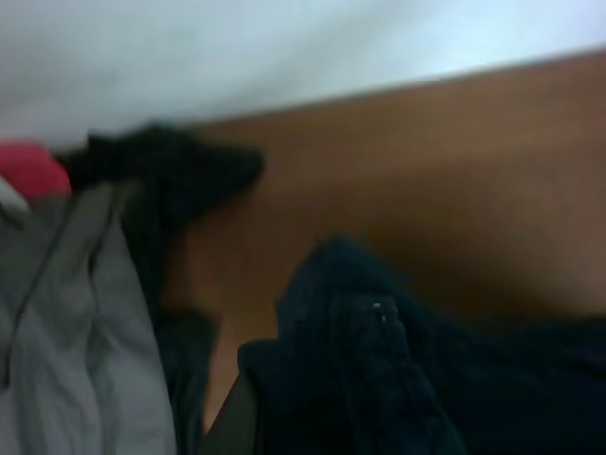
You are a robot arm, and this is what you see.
Where along the depth axis is the black garment located at (169, 171), counting from the camera, in cm? Answer in JSON.

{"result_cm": 56.0}

For this image, determine the depth of the point at (177, 125). Answer in cm. Answer in JSON.

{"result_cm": 64.5}

Okay, the point at (345, 154) versus the point at (544, 301): which one's closer to the camera? Answer in JSON.

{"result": "point at (544, 301)"}

What's the distance between the point at (544, 301) and the black garment located at (169, 171), in cm? Answer in JSON.

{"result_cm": 50.8}

Pick the farther one: the point at (390, 206) or the point at (1, 336). Answer in JSON.

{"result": "point at (390, 206)"}

What distance separates the point at (280, 169) from the camera, in cm? Answer in JSON.

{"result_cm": 60.6}

Next, the distance between the point at (390, 206) and the point at (280, 169). Answer in cm. Answer in JSON.

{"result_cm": 16.6}

Any idea how far the point at (105, 297) is from the point at (345, 154), in cm? Answer in JSON.

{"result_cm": 37.6}

